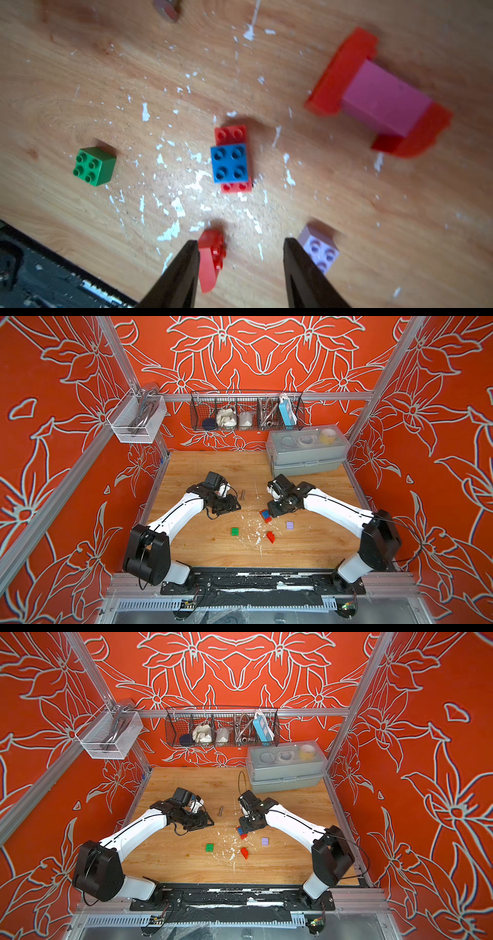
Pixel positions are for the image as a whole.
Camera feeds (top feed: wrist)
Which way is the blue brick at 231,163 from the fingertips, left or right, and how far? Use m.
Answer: left by 0.010 m
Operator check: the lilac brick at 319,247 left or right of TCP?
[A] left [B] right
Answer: [B] right
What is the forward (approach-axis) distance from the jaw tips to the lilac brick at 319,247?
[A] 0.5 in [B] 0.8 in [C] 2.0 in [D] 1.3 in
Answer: [C] 2.0 in
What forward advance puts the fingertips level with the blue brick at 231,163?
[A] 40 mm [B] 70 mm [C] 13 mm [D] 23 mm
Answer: [B] 70 mm
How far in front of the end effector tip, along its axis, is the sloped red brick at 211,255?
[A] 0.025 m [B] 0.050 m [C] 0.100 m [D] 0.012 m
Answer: [B] 0.050 m
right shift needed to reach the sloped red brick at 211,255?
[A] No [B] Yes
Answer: [A] No
